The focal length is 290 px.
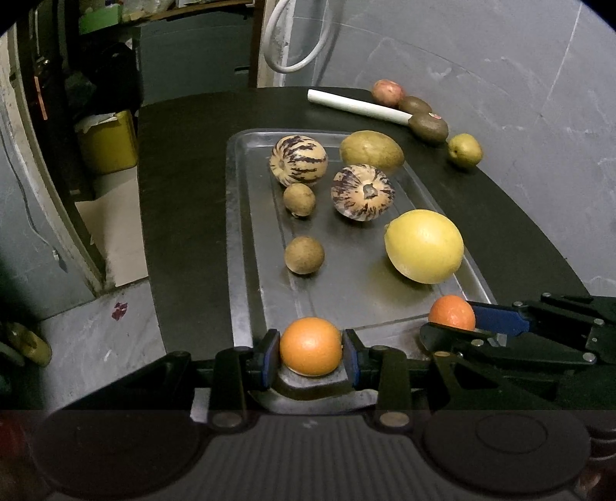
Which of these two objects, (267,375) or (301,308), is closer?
(267,375)

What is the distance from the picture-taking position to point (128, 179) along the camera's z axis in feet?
4.286

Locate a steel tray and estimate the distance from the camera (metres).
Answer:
(246, 238), 0.221 metres

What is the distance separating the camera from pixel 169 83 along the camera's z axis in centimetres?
80.7

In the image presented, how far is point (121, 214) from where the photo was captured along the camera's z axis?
1.156 metres

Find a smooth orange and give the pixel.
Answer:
(311,345)

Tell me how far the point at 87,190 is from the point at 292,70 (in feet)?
4.161

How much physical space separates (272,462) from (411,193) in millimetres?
298

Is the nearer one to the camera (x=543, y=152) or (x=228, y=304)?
(x=228, y=304)

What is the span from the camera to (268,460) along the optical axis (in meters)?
0.045

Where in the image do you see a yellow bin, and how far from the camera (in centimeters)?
(109, 142), 114.4 centimeters

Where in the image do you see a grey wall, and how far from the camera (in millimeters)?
(501,77), 294 millimeters

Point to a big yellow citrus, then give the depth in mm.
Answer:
[423,246], 189 mm

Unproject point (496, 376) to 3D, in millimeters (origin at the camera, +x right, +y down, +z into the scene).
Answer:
(59, 35, 74)

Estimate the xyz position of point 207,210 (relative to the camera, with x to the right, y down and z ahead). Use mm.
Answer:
(-93, -50, 238)

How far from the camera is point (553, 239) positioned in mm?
316

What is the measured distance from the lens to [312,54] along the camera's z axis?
577mm

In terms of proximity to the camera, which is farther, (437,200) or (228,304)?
(437,200)

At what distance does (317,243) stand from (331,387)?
9.8 cm

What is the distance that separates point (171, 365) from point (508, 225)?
15.46 inches

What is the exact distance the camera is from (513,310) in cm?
15.9

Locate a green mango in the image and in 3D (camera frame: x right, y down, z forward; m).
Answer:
(372, 151), at (0.058, -0.114, 0.263)

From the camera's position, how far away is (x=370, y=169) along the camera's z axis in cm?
22.8
